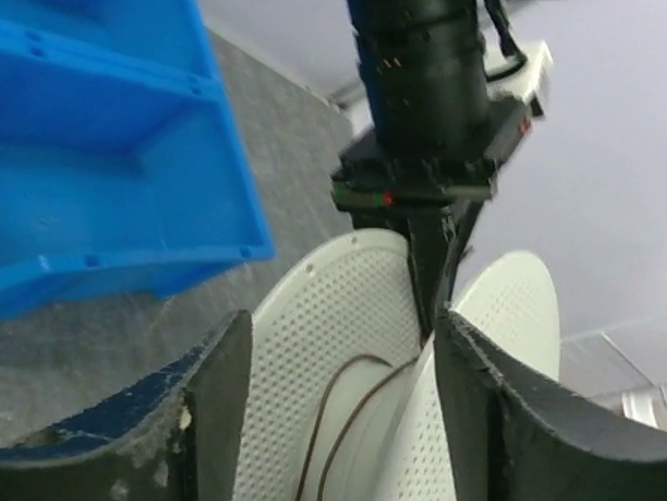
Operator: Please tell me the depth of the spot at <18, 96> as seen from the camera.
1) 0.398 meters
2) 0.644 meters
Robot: 1)
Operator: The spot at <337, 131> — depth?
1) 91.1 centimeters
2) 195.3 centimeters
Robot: 1)
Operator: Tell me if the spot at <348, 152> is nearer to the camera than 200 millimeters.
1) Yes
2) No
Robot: 2)
